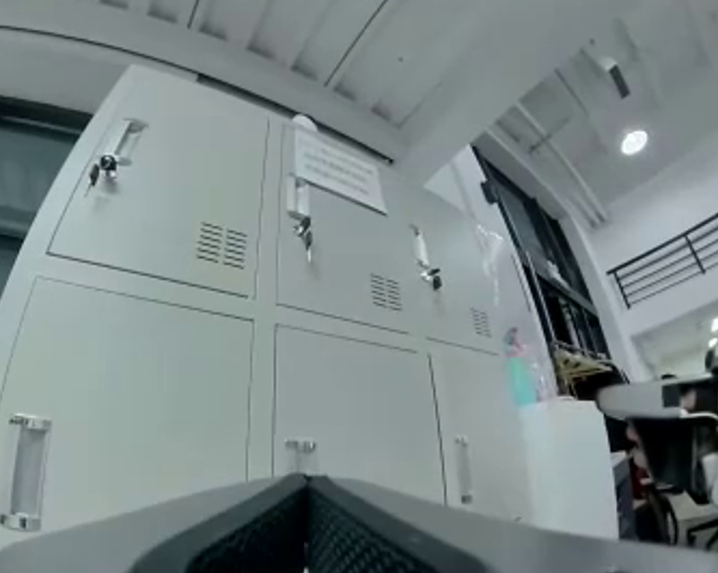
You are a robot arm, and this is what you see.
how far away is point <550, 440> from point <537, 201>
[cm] About 547.6 centimeters, straight-line.
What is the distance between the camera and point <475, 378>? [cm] Point <475, 378> sits about 62.8 centimeters away.
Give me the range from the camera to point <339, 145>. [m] That's 0.710 meters.
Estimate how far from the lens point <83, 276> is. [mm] Somewhere near 278 millimeters.
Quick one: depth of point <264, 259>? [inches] Roughly 17.4 inches.
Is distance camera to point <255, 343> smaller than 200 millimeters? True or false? False.
